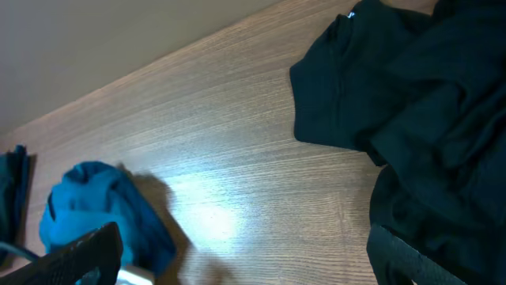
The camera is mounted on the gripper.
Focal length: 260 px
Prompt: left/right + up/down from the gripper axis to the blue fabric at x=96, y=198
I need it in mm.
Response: Left: 208 mm and down: 139 mm.

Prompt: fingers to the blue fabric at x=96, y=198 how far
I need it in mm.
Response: About 323 mm.

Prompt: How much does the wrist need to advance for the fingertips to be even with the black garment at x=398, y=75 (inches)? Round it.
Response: About 6 in.

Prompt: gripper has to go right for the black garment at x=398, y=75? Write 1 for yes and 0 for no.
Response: 1

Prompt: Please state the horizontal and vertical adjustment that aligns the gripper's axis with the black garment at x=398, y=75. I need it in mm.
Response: Right: 132 mm and up: 30 mm.

